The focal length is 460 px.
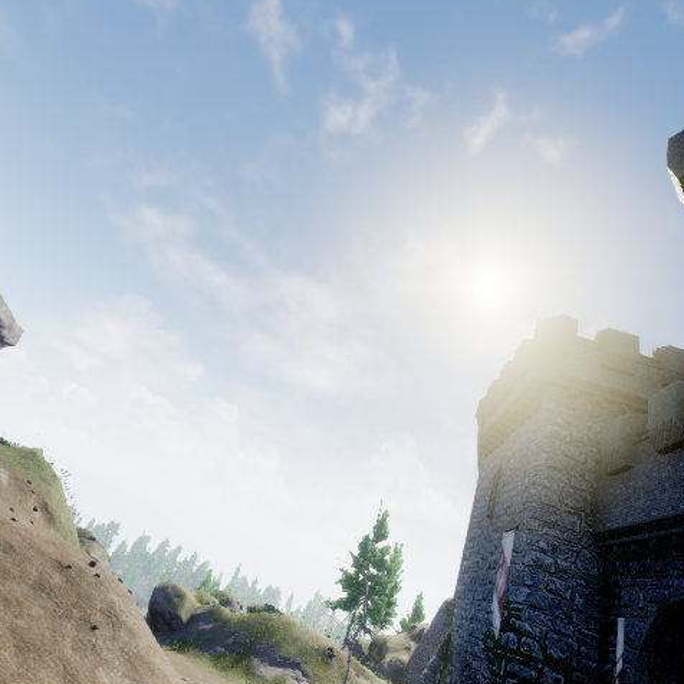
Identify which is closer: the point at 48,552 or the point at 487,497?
the point at 48,552

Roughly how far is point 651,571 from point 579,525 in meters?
3.36

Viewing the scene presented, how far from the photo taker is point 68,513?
2267cm

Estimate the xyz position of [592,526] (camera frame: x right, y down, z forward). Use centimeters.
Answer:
(933, 682, 1684)

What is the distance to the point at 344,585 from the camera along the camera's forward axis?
130 feet

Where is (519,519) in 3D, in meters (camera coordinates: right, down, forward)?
(7.13, 7.05, 18.22)

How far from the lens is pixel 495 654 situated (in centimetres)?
1646

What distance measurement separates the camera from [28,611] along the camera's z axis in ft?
38.1

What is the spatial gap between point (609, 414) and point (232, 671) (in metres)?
21.5

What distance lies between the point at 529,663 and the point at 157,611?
23.4 meters

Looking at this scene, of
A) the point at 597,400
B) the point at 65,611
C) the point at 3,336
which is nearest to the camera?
the point at 65,611

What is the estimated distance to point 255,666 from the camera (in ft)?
76.8

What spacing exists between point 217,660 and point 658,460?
75.8ft

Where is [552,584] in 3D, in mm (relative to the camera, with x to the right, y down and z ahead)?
(7411, 8449, 16007)

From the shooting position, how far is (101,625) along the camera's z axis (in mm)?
12878

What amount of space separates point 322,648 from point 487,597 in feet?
35.8

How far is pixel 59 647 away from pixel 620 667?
50.1ft

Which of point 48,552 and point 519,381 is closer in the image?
point 48,552

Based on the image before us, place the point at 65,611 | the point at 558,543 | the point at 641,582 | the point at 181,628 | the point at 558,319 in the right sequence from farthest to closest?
1. the point at 181,628
2. the point at 558,319
3. the point at 558,543
4. the point at 641,582
5. the point at 65,611

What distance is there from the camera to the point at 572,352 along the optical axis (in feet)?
64.8

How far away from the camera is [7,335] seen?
7802 cm

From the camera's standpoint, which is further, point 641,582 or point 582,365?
point 582,365

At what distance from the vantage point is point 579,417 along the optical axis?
1885 cm
